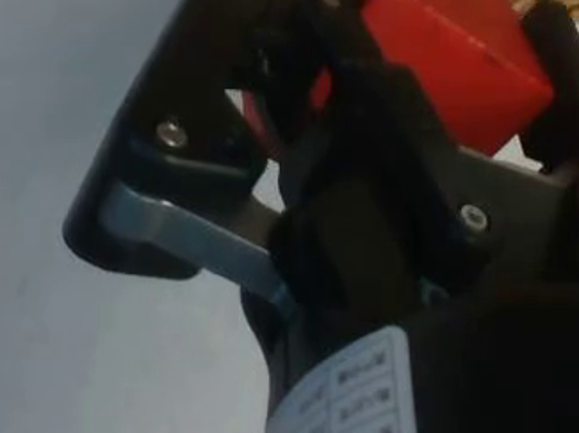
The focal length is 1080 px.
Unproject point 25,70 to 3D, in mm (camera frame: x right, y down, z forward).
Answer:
(-91, -51, 374)

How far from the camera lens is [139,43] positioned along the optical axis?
37.7 cm

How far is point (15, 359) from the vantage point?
0.45 meters

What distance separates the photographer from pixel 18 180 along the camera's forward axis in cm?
39.8

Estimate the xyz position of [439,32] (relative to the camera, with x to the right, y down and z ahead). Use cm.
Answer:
(2.7, -3.3, 19.3)

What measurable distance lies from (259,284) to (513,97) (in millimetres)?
75

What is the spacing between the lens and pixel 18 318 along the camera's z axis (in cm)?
43.5

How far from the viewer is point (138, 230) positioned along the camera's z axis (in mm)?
147

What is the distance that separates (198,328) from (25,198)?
98 millimetres

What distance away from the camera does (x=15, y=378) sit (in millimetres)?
452

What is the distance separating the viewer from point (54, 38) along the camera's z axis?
0.37 m

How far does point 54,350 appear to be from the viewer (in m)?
0.45

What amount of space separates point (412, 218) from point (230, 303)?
1.031 feet

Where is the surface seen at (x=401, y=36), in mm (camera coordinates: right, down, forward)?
(20, -32, 194)

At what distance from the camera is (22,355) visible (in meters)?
0.45
